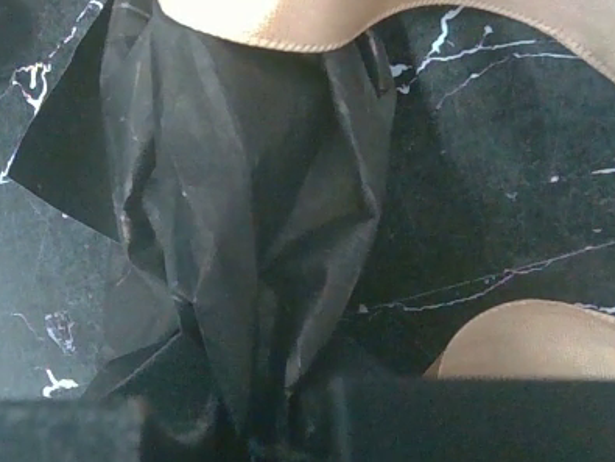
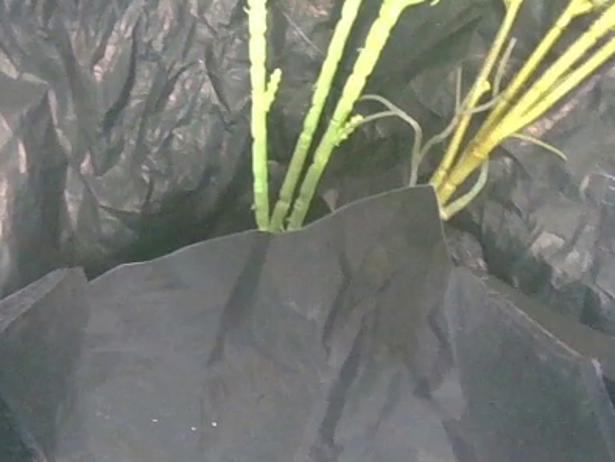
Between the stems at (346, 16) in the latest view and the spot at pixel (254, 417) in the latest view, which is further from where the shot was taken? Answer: The spot at pixel (254, 417) in the latest view.
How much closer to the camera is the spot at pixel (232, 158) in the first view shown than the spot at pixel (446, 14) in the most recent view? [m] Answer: 0.137 m.
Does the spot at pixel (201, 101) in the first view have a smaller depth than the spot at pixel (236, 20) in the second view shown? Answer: Yes.
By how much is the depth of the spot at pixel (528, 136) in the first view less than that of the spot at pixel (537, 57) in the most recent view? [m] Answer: 0.086 m.
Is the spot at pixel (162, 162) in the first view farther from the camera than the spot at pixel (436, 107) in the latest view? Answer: No.
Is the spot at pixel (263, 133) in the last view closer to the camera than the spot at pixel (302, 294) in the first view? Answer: No.
